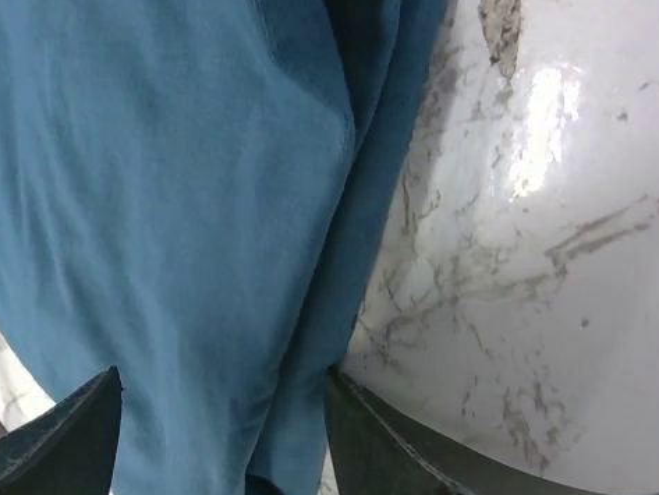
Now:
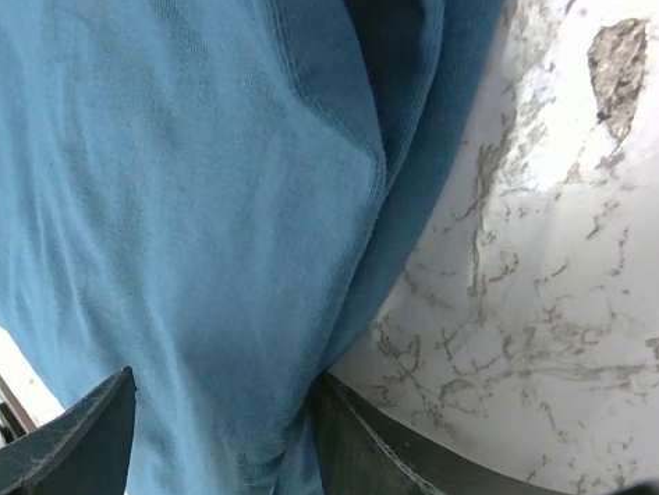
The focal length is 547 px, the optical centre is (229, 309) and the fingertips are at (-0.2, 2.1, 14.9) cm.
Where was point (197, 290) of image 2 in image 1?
[180, 255]
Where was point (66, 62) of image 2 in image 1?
[53, 39]
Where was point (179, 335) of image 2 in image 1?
[160, 301]
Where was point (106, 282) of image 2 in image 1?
[89, 252]
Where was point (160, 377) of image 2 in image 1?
[139, 343]
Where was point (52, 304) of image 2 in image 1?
[31, 277]
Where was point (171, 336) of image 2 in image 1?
[152, 303]
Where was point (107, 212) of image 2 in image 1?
[91, 185]
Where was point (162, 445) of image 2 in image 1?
[138, 410]
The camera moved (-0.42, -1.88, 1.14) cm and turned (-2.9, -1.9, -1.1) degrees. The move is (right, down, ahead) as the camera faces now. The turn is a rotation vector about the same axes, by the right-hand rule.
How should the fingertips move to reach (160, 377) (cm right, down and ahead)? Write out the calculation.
In image 1: (139, 343)
Lens distortion: small
With the camera's turn undone = (139, 343) rotated by (2.9, 1.9, 1.1) degrees = (157, 314)
Parallax in y = 314 - 377 = -63 px
Pixels from centre = 314 - 309 = 5 px
Depth = (focal length × move down - pixels from centre × move ahead) / parallax = (547 × (-1.88) - 5 × 1.14) / (-63) = (-1028.36 - 5.7) / (-63) = -1034.06 / (-63) = 16.4 cm
Right of the camera = (x - centre x) × depth / focal length = (160 - 229) × 16.4 / 547 = -2.1 cm
Down from the camera = (y - centre y) × depth / focal length = (377 - 309) × 16.4 / 547 = 2.0 cm
Offset = (right, down, depth) - fingertips = (-2.1, 2.0, 16.4) - (-0.2, 2.1, 14.9) = (-1.9, -0.1, 1.5) cm
Between the fingers? maybe
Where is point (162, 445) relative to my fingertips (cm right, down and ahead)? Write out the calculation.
In image 1: (138, 410)
Lens distortion: small
With the camera's turn undone = (138, 410) rotated by (2.9, 1.9, 1.1) degrees = (156, 380)
Parallax in y = 380 - 445 = -65 px
Pixels from centre = 380 - 309 = 71 px
Depth = (focal length × move down - pixels from centre × move ahead) / parallax = (547 × (-1.88) - 71 × 1.14) / (-65) = (-1028.36 - 80.94) / (-65) = -1109.3 / (-65) = 17.1 cm
Right of the camera = (x - centre x) × depth / focal length = (162 - 229) × 17.1 / 547 = -2.1 cm
Down from the camera = (y - centre y) × depth / focal length = (445 - 309) × 17.1 / 547 = 4.3 cm
Offset = (right, down, depth) - fingertips = (-2.1, 4.3, 17.1) - (-0.2, 2.1, 14.9) = (-1.9, 2.2, 2.2) cm
Between the fingers? no
